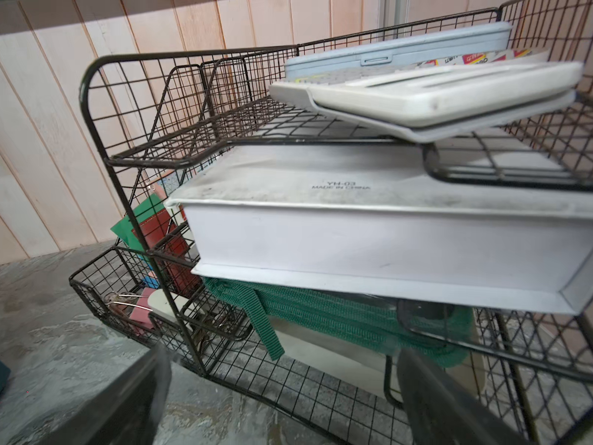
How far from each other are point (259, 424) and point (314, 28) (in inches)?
20.35

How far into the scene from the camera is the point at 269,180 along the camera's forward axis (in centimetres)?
13.1

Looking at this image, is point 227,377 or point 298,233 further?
point 227,377

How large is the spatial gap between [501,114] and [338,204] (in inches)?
2.48

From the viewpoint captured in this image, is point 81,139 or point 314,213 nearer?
point 314,213

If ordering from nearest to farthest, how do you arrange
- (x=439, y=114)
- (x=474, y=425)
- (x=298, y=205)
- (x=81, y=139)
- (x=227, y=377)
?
(x=474, y=425)
(x=439, y=114)
(x=298, y=205)
(x=227, y=377)
(x=81, y=139)

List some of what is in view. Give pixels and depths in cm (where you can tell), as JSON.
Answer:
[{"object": "black wire basket", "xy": [98, 127]}, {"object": "white box", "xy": [387, 239], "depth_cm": 11.3}]

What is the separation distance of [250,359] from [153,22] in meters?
0.484

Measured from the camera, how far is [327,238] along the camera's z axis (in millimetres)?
119

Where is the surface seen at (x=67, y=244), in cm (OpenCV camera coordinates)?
(-49.6, 4.4, 51.4)

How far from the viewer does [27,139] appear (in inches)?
16.67

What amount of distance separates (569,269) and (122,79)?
1.851ft

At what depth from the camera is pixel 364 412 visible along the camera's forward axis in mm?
208

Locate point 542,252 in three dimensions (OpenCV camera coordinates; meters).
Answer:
(0.095, 0.011, 0.101)

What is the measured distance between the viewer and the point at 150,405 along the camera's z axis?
83 mm

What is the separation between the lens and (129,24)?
1.246 feet

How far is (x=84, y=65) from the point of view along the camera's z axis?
393mm

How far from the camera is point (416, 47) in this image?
0.736ft
